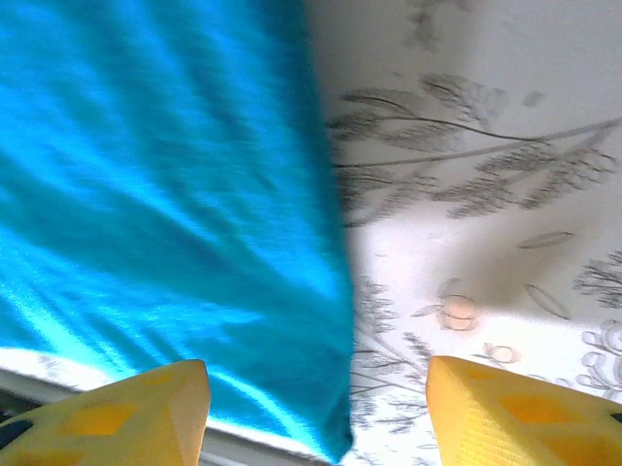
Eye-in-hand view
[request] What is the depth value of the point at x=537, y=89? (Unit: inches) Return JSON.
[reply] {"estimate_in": 2.9}
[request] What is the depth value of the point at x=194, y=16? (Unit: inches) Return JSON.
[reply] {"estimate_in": 3.0}
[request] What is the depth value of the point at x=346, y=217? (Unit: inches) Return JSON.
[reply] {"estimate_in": 4.1}
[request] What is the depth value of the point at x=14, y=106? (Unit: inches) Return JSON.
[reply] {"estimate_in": 3.9}
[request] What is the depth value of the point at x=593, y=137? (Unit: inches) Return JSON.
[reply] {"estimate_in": 2.9}
